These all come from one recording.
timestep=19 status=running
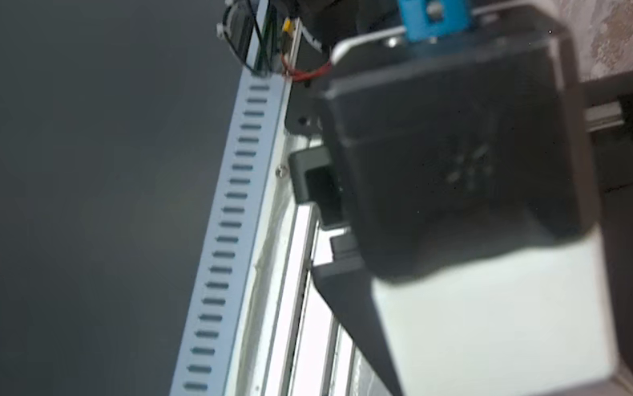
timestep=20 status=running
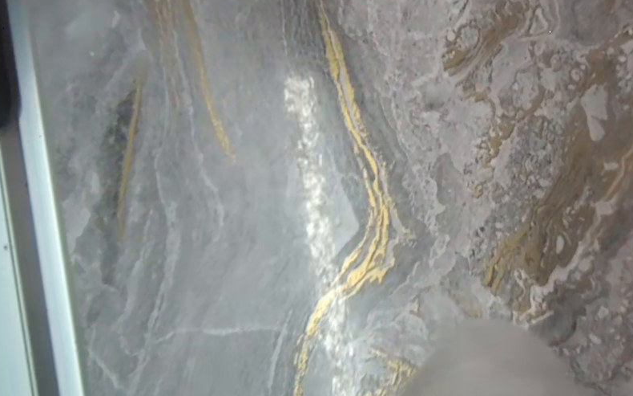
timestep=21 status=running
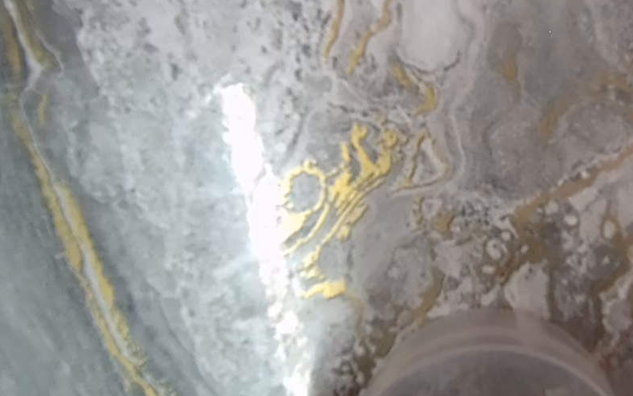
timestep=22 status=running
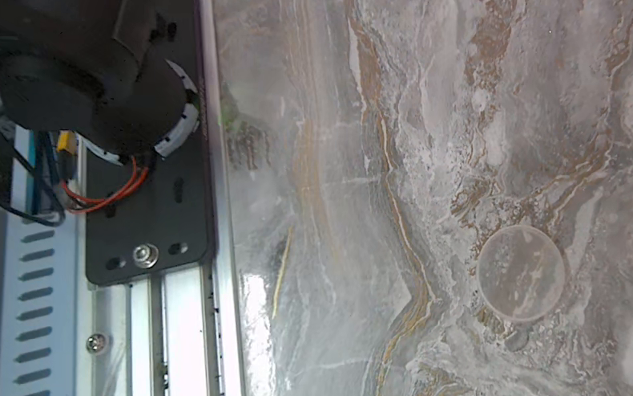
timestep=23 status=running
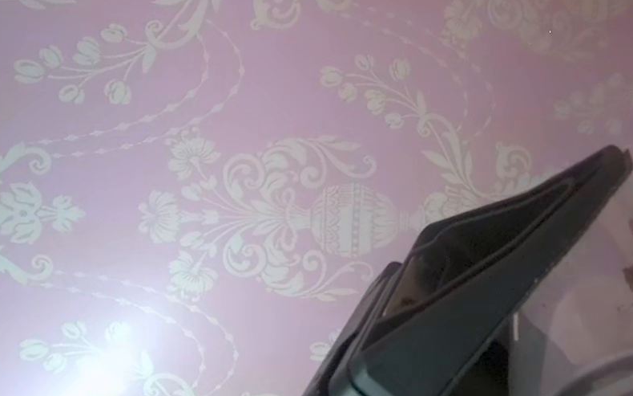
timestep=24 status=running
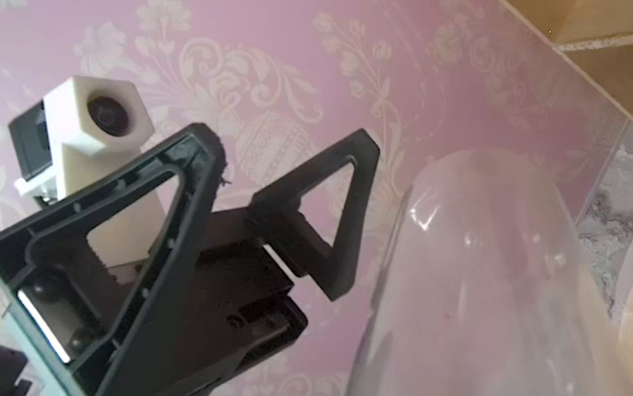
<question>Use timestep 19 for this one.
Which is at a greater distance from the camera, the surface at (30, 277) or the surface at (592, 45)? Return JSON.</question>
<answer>{"answer": "surface at (30, 277)"}</answer>
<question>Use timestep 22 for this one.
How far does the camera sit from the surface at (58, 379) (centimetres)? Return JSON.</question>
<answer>{"answer_cm": 37}</answer>
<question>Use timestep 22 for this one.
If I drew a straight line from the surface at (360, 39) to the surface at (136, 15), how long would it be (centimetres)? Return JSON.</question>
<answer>{"answer_cm": 16}</answer>
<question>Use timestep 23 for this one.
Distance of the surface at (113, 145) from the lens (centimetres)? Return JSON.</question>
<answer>{"answer_cm": 64}</answer>
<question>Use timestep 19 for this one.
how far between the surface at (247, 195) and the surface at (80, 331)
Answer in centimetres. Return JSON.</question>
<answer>{"answer_cm": 15}</answer>
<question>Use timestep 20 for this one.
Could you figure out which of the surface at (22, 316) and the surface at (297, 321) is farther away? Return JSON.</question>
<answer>{"answer": "surface at (22, 316)"}</answer>
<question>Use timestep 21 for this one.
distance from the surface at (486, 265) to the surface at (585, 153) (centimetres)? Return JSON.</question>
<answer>{"answer_cm": 3}</answer>
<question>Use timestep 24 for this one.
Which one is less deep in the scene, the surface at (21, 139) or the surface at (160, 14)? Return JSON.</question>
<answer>{"answer": "surface at (21, 139)"}</answer>
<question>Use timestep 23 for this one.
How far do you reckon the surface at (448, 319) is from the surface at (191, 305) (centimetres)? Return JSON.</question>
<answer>{"answer_cm": 56}</answer>
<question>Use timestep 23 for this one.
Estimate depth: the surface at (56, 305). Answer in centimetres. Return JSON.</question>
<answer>{"answer_cm": 67}</answer>
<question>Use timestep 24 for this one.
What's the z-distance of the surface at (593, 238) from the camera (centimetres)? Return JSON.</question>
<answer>{"answer_cm": 65}</answer>
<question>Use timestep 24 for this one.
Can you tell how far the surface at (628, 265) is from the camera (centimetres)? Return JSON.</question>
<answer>{"answer_cm": 27}</answer>
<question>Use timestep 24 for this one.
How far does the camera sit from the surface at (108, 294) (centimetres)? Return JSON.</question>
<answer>{"answer_cm": 22}</answer>
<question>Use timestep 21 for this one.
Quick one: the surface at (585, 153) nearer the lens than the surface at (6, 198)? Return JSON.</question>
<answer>{"answer": true}</answer>
